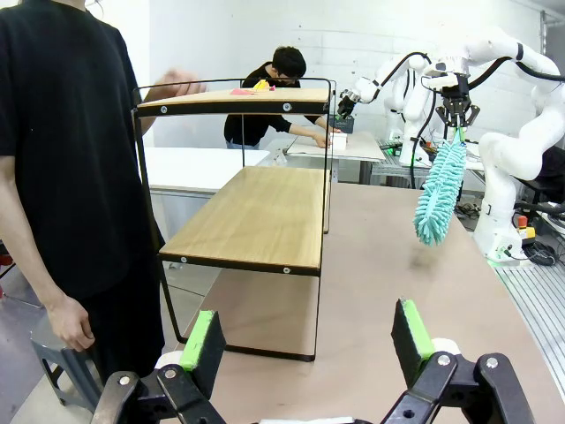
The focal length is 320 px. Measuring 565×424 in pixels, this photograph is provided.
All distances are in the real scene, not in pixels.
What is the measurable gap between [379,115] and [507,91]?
166.7cm

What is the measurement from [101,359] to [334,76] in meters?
3.370

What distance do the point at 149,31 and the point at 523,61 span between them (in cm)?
186.3

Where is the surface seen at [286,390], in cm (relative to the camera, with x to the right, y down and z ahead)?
(-0.4, 21.1, 37.9)

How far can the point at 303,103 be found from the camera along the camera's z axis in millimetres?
276

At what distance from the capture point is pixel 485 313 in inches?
19.57

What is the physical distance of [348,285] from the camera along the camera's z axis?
58.5 centimetres

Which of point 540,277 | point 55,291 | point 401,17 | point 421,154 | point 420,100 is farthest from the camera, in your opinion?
point 401,17

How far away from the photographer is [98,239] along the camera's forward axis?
53.6 centimetres

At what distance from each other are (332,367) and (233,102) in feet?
1.175

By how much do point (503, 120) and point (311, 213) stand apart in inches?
149.08

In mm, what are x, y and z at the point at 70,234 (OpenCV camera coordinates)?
(-393, 11, 479)

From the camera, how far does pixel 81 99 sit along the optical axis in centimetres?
45.0

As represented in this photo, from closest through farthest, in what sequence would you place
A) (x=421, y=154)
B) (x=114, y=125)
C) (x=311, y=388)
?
(x=311, y=388) < (x=114, y=125) < (x=421, y=154)

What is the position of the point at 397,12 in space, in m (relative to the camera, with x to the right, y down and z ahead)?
(1.187, -2.359, 2.795)

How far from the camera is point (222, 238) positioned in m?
0.411

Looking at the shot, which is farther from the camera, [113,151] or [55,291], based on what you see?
[113,151]

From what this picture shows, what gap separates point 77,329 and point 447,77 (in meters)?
0.951

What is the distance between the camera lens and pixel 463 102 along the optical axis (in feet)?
2.239

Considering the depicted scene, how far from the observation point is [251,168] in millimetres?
710

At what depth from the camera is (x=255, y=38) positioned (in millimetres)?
3064

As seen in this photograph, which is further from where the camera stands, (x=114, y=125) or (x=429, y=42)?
(x=429, y=42)

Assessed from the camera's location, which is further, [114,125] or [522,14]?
[522,14]
